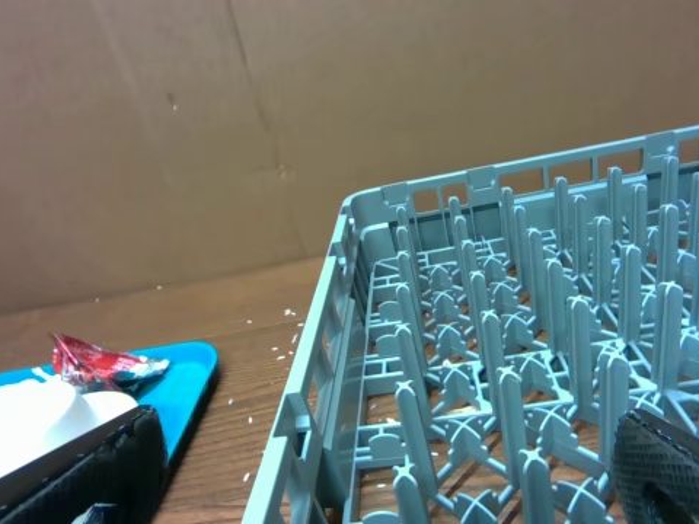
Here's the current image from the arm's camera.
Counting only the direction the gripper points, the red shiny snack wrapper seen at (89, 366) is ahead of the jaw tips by 28 centimeters.
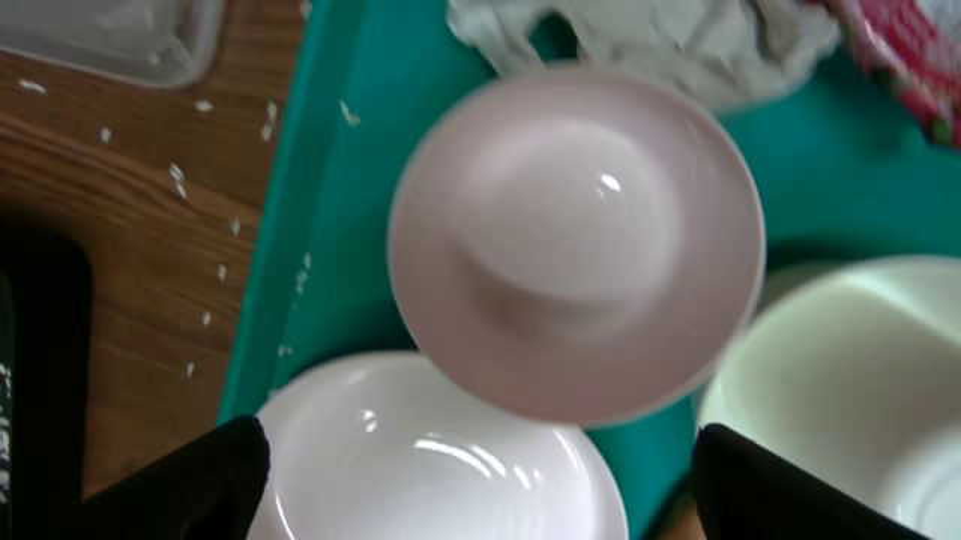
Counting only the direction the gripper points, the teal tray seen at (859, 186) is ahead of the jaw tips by 11 centimeters.
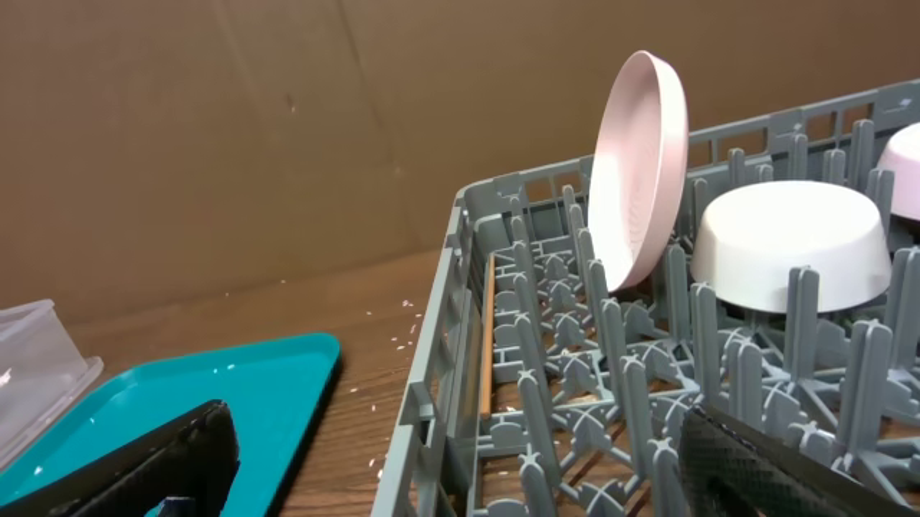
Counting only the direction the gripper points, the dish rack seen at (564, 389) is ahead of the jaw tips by 19 centimeters.
